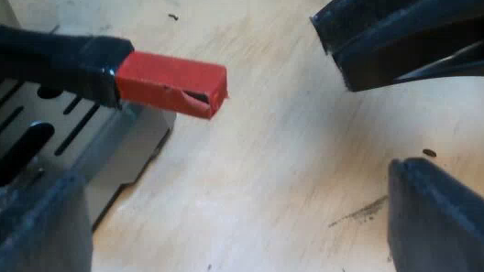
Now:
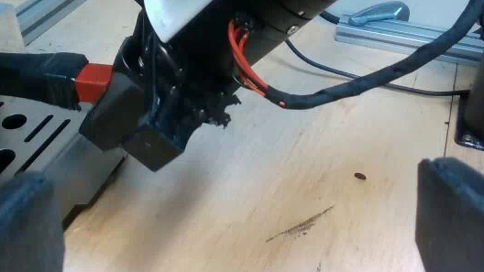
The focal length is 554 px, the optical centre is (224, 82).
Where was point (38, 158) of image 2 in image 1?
[80, 134]
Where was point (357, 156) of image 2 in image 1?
[425, 129]
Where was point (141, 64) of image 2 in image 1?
moved
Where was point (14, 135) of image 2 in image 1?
[52, 105]
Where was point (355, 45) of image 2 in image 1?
hidden
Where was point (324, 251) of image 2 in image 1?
hidden
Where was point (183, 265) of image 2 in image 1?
[240, 251]
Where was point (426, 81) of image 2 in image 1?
out of view
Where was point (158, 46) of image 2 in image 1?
moved
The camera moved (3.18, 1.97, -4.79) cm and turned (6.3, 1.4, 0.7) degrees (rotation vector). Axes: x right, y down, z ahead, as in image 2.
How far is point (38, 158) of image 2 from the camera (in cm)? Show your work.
Match in image 1: (80, 134)
Lens distortion: small
Corrected for the turn = (80, 134) rotated by (-6.3, -1.4, -0.7) degrees = (64, 199)
Parallax in y = 199 − 158 = 41 px
Pixels from centre = 199 − 82 = 117 px
Depth = (focal length × move down − pixels from centre × move ahead) / parallax = (554 × 1.97 − 117 × (-4.79)) / 41 = (1091.38 − (-560.43)) / 41 = 1651.81 / 41 = 40.3 cm
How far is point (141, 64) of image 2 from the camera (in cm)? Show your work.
Match in image 1: it moved, so can't triangulate
Estimated depth ≈ 27.3 cm
